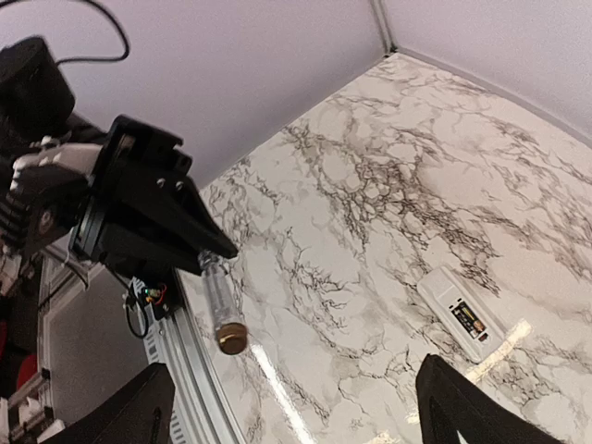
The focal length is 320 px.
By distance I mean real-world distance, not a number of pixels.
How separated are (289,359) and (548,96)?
63.3 centimetres

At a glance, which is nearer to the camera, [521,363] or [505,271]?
[521,363]

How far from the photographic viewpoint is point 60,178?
11.9 centimetres

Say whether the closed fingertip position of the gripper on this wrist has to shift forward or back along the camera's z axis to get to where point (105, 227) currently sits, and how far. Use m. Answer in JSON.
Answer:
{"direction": "forward", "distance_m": 0.077}

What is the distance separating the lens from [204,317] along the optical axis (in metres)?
0.507

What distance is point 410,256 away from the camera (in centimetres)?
42.0

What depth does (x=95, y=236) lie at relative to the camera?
0.568 ft

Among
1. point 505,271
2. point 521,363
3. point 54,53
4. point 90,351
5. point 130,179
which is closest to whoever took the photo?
point 130,179

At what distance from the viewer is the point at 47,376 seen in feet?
1.932

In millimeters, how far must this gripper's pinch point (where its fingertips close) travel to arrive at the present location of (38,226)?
125

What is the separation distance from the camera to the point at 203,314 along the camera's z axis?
51.1 centimetres

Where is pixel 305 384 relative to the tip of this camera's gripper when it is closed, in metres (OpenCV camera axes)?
(0.020, 0.165, 0.288)

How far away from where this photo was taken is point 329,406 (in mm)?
352

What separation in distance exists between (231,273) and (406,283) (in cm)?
28.8

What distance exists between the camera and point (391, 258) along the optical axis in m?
0.431

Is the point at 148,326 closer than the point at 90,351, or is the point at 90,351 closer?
the point at 148,326

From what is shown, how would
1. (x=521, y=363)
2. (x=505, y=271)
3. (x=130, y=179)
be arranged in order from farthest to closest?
(x=505, y=271)
(x=521, y=363)
(x=130, y=179)

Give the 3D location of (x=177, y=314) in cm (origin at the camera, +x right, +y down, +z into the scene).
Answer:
(-20.2, 17.0, 53.6)

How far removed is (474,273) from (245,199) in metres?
0.432

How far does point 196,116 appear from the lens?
651 millimetres

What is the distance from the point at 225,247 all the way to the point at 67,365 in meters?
0.726

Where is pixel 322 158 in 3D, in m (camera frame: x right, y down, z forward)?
(0.064, -0.115, 0.594)

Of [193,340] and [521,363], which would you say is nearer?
[521,363]

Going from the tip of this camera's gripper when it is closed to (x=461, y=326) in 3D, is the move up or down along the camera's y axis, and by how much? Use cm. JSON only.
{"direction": "down", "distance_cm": 7.4}

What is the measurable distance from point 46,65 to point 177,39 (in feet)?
1.544

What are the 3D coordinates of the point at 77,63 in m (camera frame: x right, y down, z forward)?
(-0.407, -0.300, 0.469)

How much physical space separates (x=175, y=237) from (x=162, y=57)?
20.19 inches
